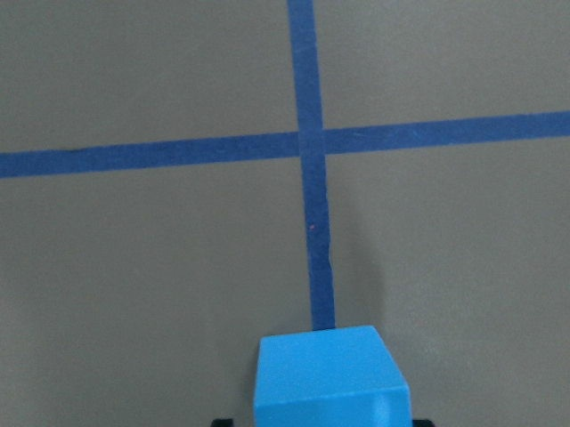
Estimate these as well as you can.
range the surface at 473,59 to the surface at 451,259 ... 8 cm
the surface at 455,149 depth ... 16 cm
the surface at 451,259 z distance from camera ... 17 cm
camera-to-surface at 553,414 distance ... 18 cm
